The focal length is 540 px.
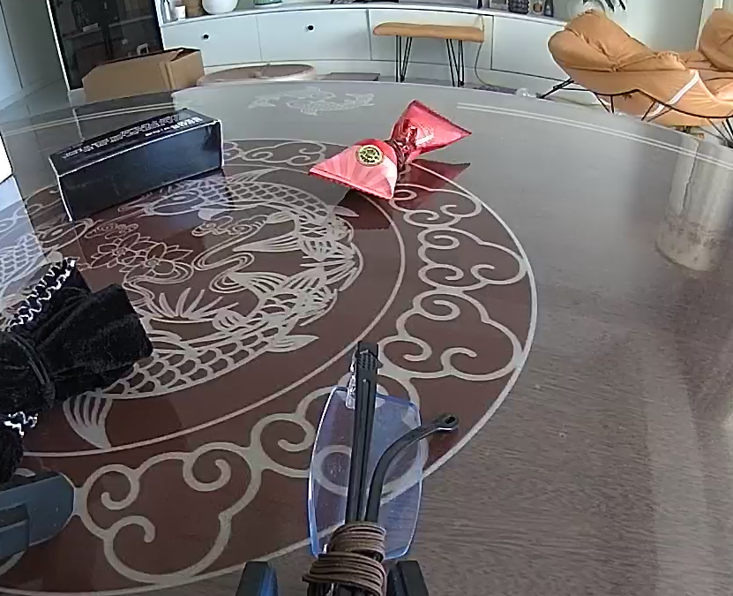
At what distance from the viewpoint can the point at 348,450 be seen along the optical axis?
153mm

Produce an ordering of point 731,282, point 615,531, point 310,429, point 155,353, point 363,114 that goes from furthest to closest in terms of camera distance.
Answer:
point 363,114 → point 731,282 → point 155,353 → point 310,429 → point 615,531

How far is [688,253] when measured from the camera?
0.847 ft

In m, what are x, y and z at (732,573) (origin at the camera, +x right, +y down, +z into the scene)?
(0.108, 0.069, 0.115)

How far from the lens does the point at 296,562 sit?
0.406ft

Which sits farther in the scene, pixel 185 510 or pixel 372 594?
pixel 185 510

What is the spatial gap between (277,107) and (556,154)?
0.231 metres

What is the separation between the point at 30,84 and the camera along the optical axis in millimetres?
3626

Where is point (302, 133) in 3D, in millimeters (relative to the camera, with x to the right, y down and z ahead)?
(-44, -122, 384)

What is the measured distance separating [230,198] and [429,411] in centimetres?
18.6

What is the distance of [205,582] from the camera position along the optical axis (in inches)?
4.66

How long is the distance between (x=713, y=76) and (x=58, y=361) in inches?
79.83

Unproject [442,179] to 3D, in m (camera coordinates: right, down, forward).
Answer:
(0.044, -0.070, 0.310)

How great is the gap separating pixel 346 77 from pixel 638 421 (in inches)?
103.57

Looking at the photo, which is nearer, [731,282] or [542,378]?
[542,378]

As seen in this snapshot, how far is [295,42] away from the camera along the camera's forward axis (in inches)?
102.52

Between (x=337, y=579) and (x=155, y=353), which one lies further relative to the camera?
(x=155, y=353)

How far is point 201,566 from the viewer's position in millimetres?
122

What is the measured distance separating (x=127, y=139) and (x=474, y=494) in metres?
0.287

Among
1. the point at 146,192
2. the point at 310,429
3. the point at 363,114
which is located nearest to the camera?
the point at 310,429

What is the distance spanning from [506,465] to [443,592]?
0.147ft

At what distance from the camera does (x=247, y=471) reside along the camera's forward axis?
0.482 feet

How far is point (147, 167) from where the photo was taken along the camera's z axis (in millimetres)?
303
